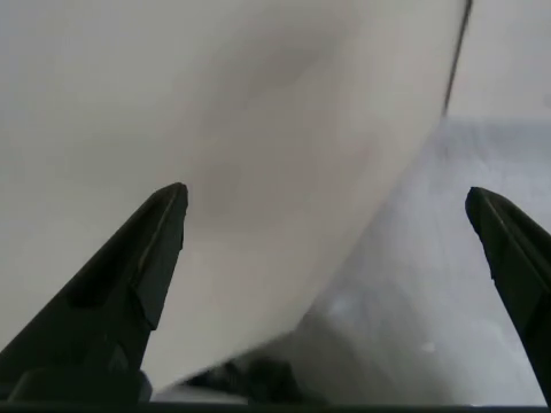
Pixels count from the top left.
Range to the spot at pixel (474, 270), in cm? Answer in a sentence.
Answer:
In this image, the depth of the spot at pixel (474, 270) is roughly 61.3cm.
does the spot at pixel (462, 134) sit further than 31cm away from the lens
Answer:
Yes.
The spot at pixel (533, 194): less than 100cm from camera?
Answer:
Yes.
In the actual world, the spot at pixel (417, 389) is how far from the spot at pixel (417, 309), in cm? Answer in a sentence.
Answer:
As the crow flies, the spot at pixel (417, 389) to the spot at pixel (417, 309) is 13.6cm.
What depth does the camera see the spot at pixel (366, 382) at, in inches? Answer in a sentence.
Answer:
The z-distance from the camera to the spot at pixel (366, 382) is 25.6in.
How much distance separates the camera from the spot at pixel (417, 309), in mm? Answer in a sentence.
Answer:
The camera sees the spot at pixel (417, 309) at a depth of 628mm.
